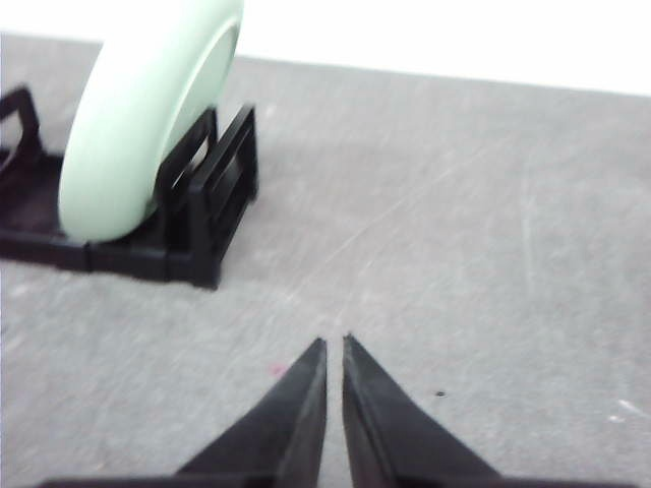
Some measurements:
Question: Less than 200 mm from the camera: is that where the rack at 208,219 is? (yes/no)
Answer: No

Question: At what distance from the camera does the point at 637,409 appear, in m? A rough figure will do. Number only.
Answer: 0.25

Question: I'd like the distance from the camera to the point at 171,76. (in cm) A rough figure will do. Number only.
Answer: 21

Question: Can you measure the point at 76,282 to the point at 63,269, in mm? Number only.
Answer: 15

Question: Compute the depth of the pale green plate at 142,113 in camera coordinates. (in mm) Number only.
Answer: 209

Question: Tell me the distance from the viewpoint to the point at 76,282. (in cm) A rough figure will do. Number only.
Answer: 29

